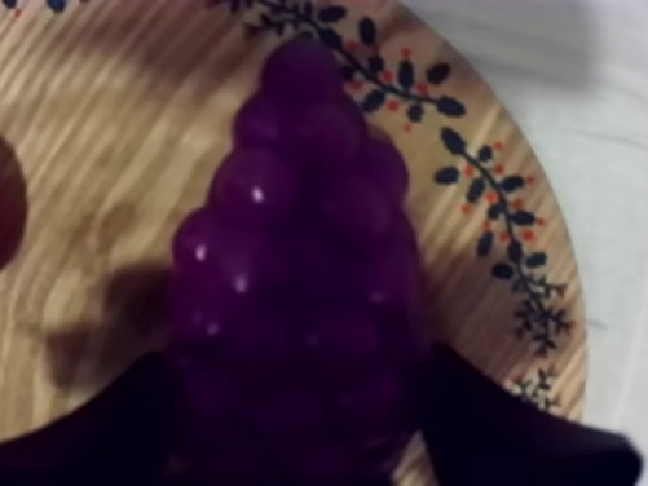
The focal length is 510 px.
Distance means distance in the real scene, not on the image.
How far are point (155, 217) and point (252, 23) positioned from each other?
58 millimetres

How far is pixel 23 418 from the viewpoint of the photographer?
135 millimetres

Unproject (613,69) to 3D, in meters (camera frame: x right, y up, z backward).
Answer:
(0.098, 0.058, -0.142)

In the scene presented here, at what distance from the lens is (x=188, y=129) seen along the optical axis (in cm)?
12.6

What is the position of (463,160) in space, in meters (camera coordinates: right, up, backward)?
(0.039, 0.023, -0.134)

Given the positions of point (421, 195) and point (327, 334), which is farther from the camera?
point (421, 195)

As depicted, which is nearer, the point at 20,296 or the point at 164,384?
the point at 164,384

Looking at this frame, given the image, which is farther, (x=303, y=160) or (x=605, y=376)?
(x=605, y=376)

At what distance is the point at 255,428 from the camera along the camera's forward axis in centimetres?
9.6

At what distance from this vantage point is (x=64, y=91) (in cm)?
11.9

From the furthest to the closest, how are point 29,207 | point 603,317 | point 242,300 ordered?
1. point 603,317
2. point 29,207
3. point 242,300

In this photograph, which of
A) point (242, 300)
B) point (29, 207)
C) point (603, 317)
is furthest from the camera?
point (603, 317)

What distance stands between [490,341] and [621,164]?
7.6 centimetres

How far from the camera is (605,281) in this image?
0.508ft

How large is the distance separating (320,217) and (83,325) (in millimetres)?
82

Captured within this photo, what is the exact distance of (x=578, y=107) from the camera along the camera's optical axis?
142 mm

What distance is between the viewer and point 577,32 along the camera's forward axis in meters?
0.138

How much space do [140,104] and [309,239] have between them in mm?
63

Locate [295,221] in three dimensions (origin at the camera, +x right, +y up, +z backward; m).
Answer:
(-0.006, 0.004, -0.098)

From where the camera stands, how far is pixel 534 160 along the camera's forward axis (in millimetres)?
136

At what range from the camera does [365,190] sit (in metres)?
0.100

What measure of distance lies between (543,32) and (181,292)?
12.9 cm

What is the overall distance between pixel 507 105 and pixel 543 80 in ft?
0.053
